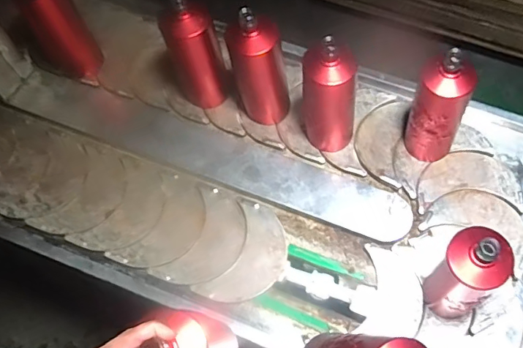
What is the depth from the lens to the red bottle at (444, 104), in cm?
76.5
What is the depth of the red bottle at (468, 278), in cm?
66.8
